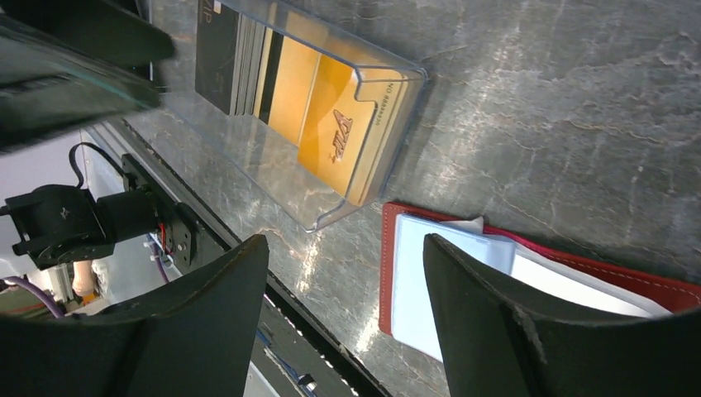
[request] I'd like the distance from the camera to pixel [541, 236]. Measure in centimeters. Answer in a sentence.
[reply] It's roughly 18.0 centimeters from the lens.
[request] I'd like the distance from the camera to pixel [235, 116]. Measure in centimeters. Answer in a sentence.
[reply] It's roughly 32.6 centimeters from the lens.
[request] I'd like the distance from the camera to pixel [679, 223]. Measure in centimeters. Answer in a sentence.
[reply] It's roughly 14.4 centimeters from the lens.
